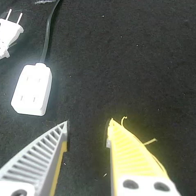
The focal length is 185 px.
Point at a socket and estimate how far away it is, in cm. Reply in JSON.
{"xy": [31, 95], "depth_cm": 17.5}
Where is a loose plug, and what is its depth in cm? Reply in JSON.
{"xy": [10, 25], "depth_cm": 19.6}
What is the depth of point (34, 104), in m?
0.172
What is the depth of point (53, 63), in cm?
21.4
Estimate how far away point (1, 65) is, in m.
0.210
